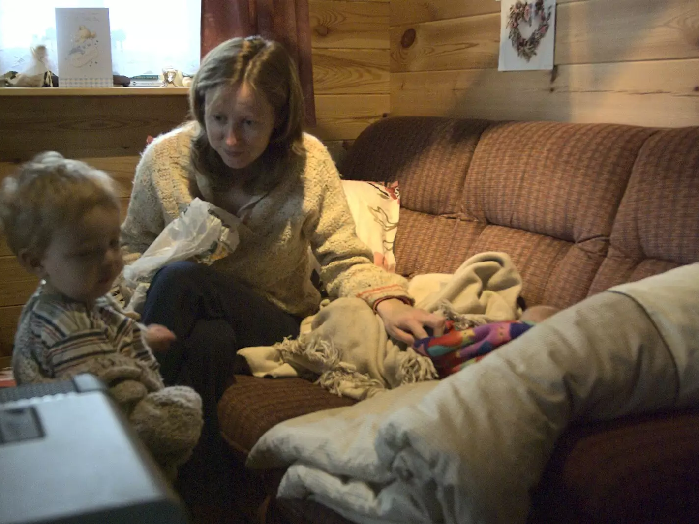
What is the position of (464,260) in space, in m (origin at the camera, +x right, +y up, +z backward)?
(0.32, 0.00, -2.18)

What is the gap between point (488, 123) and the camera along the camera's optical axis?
7.64 feet

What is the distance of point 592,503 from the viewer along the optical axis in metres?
1.03

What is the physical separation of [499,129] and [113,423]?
1.74 metres

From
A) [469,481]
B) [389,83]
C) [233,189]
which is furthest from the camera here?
[389,83]

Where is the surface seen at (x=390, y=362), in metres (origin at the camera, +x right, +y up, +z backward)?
(0.09, -0.21, -1.66)

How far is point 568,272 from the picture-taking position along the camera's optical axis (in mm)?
1855

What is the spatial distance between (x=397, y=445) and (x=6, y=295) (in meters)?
1.84

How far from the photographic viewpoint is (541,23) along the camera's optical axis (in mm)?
2270

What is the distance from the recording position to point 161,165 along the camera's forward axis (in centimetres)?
196

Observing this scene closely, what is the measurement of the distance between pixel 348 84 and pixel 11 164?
1251mm

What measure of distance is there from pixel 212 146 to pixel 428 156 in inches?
31.9

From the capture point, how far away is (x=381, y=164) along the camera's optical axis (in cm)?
262

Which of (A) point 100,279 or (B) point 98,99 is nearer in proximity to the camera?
(A) point 100,279

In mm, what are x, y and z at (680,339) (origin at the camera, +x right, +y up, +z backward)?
(515, -121, -1214)

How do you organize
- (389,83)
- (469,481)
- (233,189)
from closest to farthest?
(469,481), (233,189), (389,83)

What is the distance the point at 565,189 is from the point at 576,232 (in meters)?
0.11

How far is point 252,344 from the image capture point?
1.86 metres

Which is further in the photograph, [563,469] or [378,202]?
[378,202]

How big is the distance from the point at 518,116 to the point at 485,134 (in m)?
0.22

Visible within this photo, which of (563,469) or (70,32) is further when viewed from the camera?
(70,32)

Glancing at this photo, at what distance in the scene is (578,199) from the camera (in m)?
1.87

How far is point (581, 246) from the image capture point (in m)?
1.86
